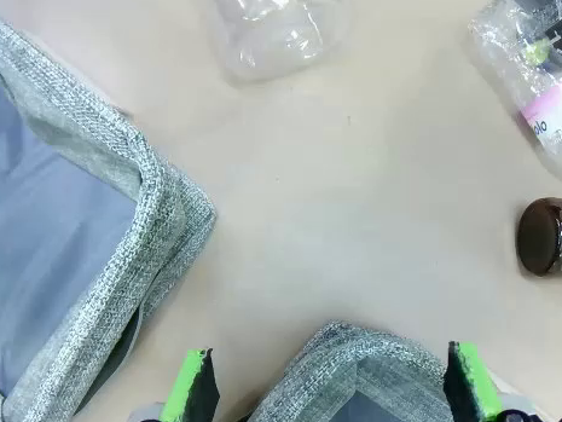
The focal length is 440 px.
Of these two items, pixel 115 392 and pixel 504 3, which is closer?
pixel 115 392

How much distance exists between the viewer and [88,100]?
15.9 centimetres

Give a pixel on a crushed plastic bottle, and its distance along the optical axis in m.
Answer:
(540, 77), 0.259 m

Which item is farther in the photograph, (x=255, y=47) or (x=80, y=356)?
(x=255, y=47)

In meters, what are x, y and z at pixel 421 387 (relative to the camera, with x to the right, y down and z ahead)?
(0.083, 0.106, 0.235)

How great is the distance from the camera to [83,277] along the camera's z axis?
9.91 inches

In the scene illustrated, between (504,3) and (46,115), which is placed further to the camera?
(504,3)

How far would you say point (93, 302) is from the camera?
0.506 feet

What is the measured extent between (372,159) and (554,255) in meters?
0.136

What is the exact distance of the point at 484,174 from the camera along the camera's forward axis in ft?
0.931

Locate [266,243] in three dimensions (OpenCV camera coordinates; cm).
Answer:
(-0.9, 2.0, 26.6)

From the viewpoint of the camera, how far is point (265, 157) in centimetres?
27.7

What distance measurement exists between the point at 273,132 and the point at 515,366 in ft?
0.761

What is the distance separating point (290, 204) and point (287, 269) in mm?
40

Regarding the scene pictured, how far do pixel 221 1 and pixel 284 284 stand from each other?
207 mm

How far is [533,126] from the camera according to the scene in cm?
26.8

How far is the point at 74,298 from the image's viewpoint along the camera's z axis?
0.249m

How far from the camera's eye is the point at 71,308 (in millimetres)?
246
